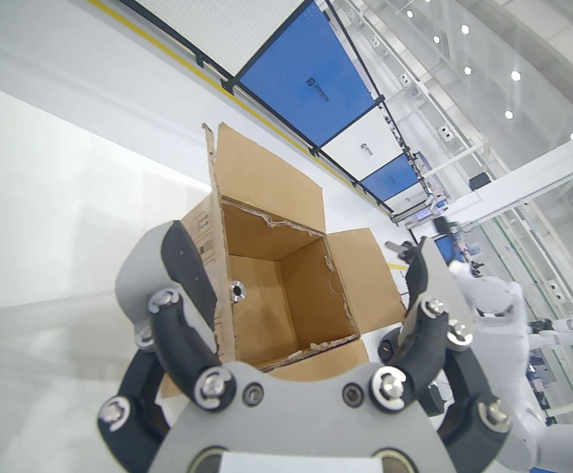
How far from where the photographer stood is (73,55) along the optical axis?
1.178 m

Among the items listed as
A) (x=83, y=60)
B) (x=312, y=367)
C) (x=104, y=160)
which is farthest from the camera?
(x=83, y=60)

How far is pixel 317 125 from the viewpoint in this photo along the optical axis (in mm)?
2787

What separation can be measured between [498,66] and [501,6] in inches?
44.16

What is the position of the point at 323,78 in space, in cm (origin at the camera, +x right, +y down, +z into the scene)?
(36.3, -156.9, 226.1)

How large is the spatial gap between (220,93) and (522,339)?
2493 millimetres

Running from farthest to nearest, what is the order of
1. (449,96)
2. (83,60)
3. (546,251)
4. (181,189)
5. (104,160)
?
(449,96)
(546,251)
(83,60)
(181,189)
(104,160)

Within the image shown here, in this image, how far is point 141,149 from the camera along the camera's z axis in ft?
4.109

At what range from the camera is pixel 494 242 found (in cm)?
515.3

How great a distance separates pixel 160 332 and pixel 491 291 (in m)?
0.605

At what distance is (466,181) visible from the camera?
17.015 ft

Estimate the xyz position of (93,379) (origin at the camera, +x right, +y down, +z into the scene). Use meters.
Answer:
(-0.228, 0.169, 0.285)

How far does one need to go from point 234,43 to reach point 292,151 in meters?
1.160

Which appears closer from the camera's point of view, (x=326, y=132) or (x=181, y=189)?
(x=181, y=189)

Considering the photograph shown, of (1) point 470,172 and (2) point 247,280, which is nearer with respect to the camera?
(2) point 247,280

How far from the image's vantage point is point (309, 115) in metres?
2.627

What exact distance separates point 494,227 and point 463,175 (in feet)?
4.639

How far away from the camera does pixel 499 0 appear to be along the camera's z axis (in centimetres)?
354.4

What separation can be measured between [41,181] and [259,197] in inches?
12.23

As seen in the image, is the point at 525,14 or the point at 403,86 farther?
the point at 403,86

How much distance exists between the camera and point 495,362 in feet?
1.411

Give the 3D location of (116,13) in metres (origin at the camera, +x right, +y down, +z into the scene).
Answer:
(-1.219, -1.573, 1.562)

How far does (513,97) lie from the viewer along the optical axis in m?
4.297
